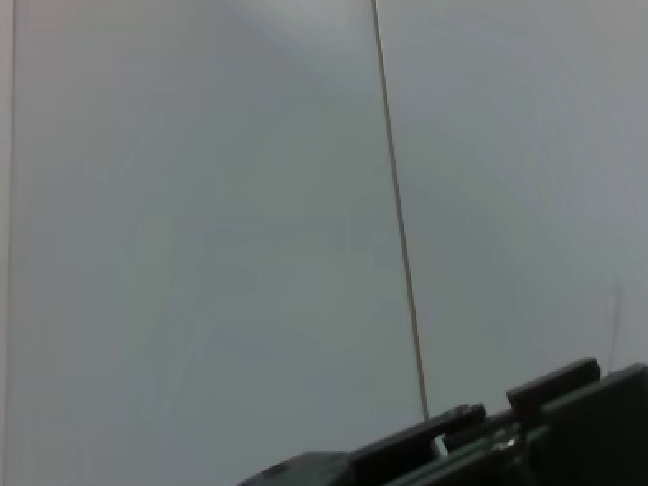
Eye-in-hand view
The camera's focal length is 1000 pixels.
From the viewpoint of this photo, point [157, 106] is 0.780m away.
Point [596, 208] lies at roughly 0.532m from the camera.
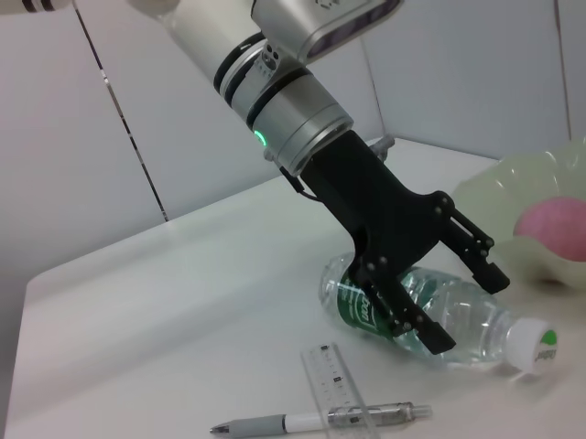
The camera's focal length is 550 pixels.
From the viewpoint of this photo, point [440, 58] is 0.721m away.
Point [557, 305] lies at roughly 0.415m from the camera.
